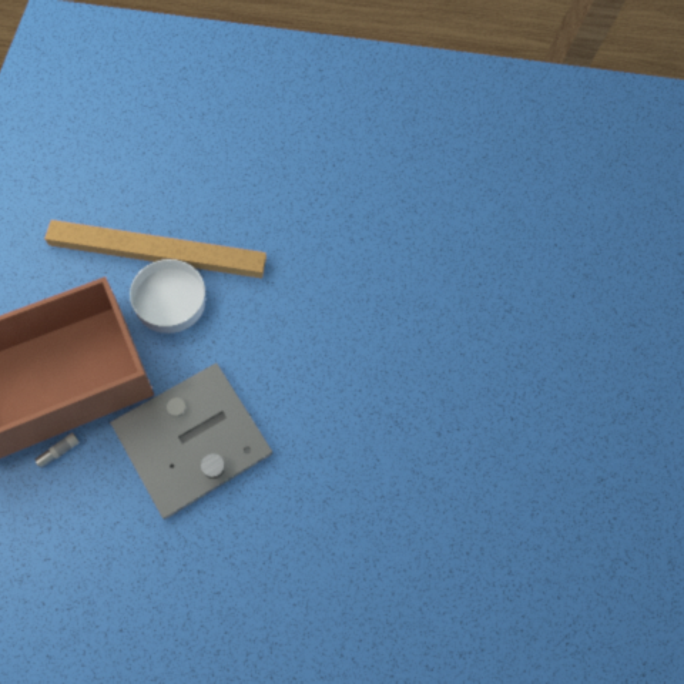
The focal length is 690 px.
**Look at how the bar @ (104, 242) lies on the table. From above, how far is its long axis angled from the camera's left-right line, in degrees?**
Roughly 7°.

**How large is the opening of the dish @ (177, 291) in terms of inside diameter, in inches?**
Roughly 4 inches.

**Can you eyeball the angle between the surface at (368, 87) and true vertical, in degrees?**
Roughly 90°.

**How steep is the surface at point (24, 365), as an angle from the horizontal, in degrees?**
Roughly 0°.

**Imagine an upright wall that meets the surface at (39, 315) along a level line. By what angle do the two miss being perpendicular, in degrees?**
Roughly 90°.

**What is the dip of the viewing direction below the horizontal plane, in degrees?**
Roughly 66°.

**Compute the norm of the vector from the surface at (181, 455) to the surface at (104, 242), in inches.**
Roughly 12 inches.

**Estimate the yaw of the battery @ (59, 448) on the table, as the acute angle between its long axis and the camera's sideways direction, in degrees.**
Roughly 40°.

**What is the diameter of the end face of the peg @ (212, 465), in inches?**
Roughly 1 inch.

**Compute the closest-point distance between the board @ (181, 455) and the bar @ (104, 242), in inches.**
Roughly 5 inches.

